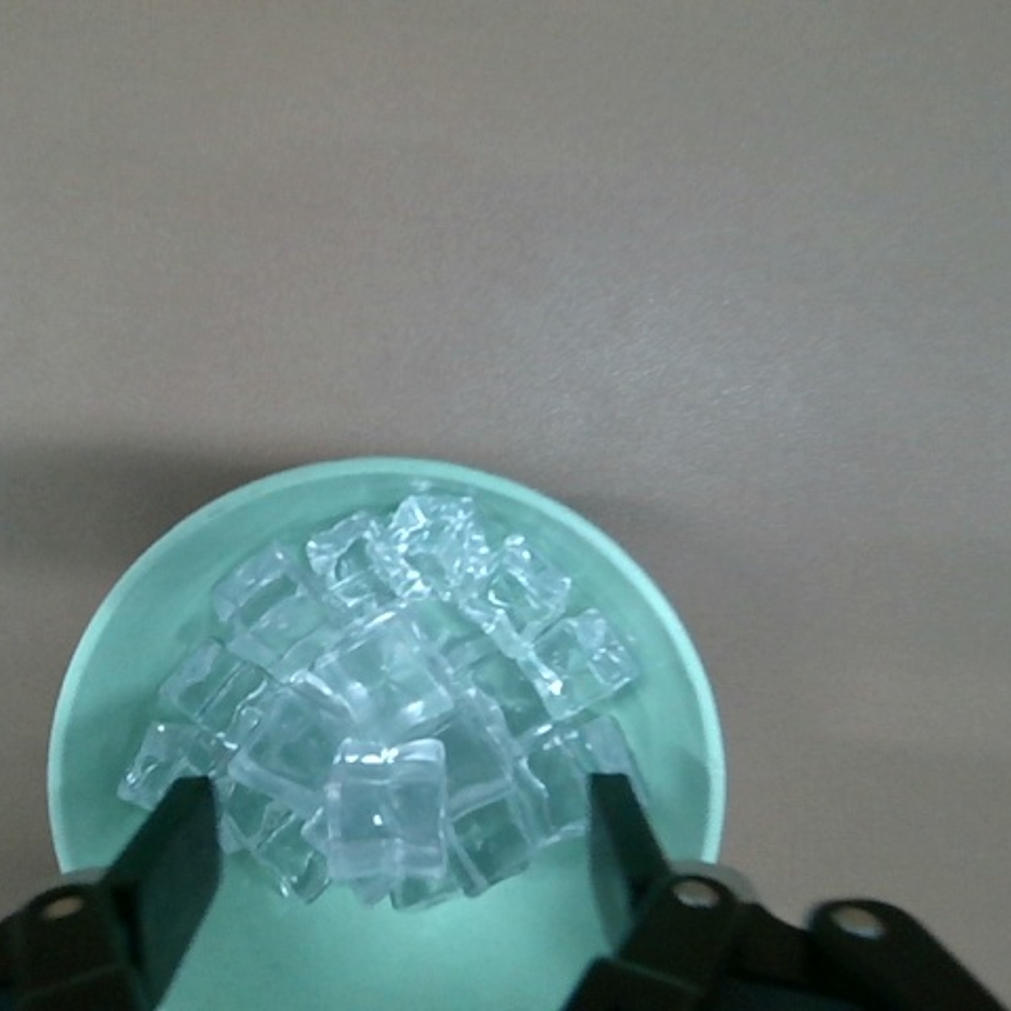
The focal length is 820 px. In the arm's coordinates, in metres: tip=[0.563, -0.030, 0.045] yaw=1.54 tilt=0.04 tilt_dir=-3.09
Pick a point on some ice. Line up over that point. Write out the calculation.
Ice: pixel (409, 656)
Going straight down, the gripper lands at: (406, 769)
Offset right in the image: about 0.000 m
Offset up in the image: about 0.025 m
Image right, in the arm's axes = (cos(yaw), sin(yaw)) = (cos(1.54), sin(1.54)) = (0.031, 1.000)
Image up, in the arm's axes = (-sin(yaw), cos(yaw)) = (-1.000, 0.031)
Move = offset right * image right + offset up * image up = 0.000 * (0.031, 1.000) + 0.025 * (-1.000, 0.031) = (-0.025, 0.001) m
Goal = tip + move = (0.563, -0.030) + (-0.025, 0.001) = (0.538, -0.029) m
Distance to move = sqrt((-0.025)^2 + 0.001^2) = 0.025 m
Lined up already (within 0.02 m)? 0.025 >= 0.02, so no
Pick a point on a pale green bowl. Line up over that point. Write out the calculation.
Pale green bowl: pixel (662, 632)
Going straight down, the gripper lands at: (406, 769)
Offset right in the image: about 0.052 m
Offset up in the image: about 0.036 m
Image right, in the arm's axes = (cos(yaw), sin(yaw)) = (cos(1.54), sin(1.54)) = (0.031, 1.000)
Image up, in the arm's axes = (-sin(yaw), cos(yaw)) = (-1.000, 0.031)
Move = offset right * image right + offset up * image up = 0.052 * (0.031, 1.000) + 0.036 * (-1.000, 0.031) = (-0.034, 0.053) m
Goal = tip + move = (0.563, -0.030) + (-0.034, 0.053) = (0.529, 0.023) m
Distance to move = sqrt((-0.034)^2 + 0.053^2) = 0.063 m
Lined up already (within 0.02 m)? 0.063 >= 0.02, so no
